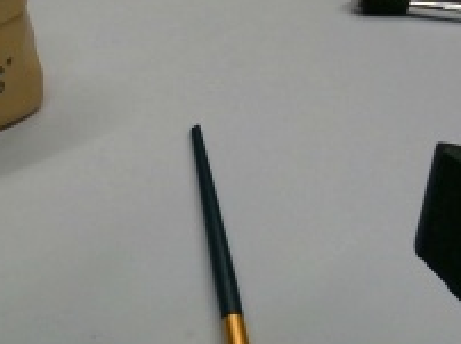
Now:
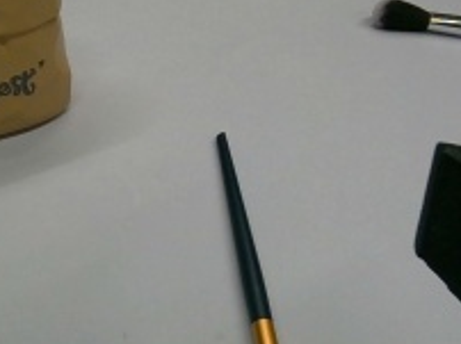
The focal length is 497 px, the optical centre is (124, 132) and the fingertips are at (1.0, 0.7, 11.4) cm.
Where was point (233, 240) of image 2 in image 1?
[206, 235]
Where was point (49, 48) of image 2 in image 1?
[16, 46]
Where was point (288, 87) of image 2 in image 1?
[266, 76]
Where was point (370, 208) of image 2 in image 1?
[348, 197]
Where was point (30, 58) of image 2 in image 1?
out of view
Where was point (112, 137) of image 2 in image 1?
[86, 134]
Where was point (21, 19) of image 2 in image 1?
out of view
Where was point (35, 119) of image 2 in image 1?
[7, 118]
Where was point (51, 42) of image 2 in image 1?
[18, 39]
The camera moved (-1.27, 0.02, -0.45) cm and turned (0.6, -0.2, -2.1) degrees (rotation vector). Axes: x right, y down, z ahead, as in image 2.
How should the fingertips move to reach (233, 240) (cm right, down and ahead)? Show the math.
In image 1: (206, 235)
Lens distortion: small
Corrected for the turn = (206, 235) rotated by (-0.6, 0.2, 2.1) degrees = (204, 243)
Parallax in x = 204 - 233 = -29 px
Pixels from centre = 204 - 124 = 80 px
Depth = (focal length * move right - pixels from centre * move ahead) / parallax = (497 * (-1.27) - 80 * (-0.45)) / (-29) = (-631.19 - (-36)) / (-29) = -595.19 / (-29) = 20.5 cm
Right of the camera = (x - centre x) * depth / focal length = (233 - 124) * 20.5 / 497 = 4.5 cm
Down from the camera = (y - centre y) * depth / focal length = (240 - 132) * 20.5 / 497 = 4.5 cm
Offset = (right, down, depth) - fingertips = (4.5, 4.5, 20.5) - (1.0, 0.7, 11.4) = (3.5, 3.8, 9.1) cm
If I closed now, would that point be between the fingertips? no
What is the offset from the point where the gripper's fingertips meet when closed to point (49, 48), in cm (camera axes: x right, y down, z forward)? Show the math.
In image 1: (16, 46)
Lens distortion: small
Corrected for the turn = (16, 46) rotated by (-0.6, 0.2, 2.1) degrees = (21, 48)
Parallax in x = 21 - 49 = -28 px
Pixels from centre = 21 - 124 = -103 px
Depth = (focal length * move right - pixels from centre * move ahead) / parallax = (497 * (-1.27) - (-103) * (-0.45)) / (-28) = (-631.19 - 46.35) / (-28) = -677.54 / (-28) = 24.2 cm
Right of the camera = (x - centre x) * depth / focal length = (49 - 124) * 24.2 / 497 = -3.7 cm
Down from the camera = (y - centre y) * depth / focal length = (48 - 132) * 24.2 / 497 = -4.1 cm
Offset = (right, down, depth) - fingertips = (-3.7, -4.1, 24.2) - (1.0, 0.7, 11.4) = (-4.7, -4.8, 12.8) cm
If I closed now, would that point be between the fingertips? no
